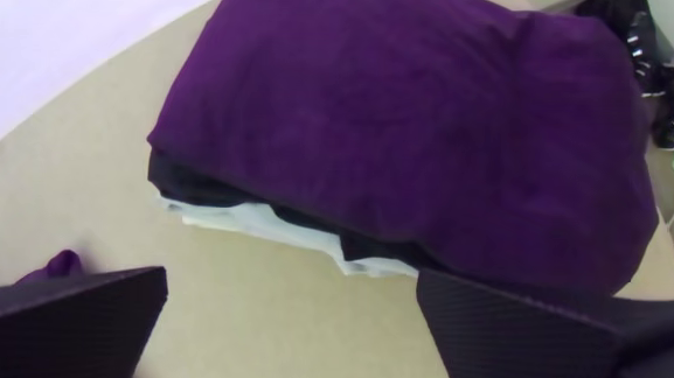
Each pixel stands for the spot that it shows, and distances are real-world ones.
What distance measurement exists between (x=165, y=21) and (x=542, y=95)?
0.503 m

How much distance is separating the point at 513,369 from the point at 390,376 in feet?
0.844

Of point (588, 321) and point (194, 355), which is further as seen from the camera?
point (194, 355)

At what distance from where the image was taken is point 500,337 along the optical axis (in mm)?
70

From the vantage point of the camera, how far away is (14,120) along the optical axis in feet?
1.563

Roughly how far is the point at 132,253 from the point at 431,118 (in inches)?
10.93

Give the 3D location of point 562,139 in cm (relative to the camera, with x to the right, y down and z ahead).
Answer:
(12.5, -2.6, 19.6)

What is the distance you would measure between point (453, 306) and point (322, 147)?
0.131 m

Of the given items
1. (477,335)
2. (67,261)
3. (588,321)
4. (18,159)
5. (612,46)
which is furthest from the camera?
(18,159)

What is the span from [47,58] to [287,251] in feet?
1.443

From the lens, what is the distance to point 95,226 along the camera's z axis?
1.081 ft

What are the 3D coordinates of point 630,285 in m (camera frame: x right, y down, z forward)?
(0.281, 0.092, 0.298)

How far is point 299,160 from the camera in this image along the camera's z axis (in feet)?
0.682

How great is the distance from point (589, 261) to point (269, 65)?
0.217 meters

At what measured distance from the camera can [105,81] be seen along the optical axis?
1.188 feet

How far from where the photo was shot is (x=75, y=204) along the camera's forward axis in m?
0.335

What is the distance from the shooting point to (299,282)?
0.314 m

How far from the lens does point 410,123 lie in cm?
20.1

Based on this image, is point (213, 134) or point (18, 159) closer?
point (213, 134)

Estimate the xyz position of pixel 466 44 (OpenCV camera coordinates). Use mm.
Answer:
(73, -78, 204)

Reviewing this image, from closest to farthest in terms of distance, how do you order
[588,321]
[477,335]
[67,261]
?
1. [588,321]
2. [477,335]
3. [67,261]

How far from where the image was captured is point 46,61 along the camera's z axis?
42.9cm

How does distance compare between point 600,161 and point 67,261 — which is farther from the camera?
point 67,261
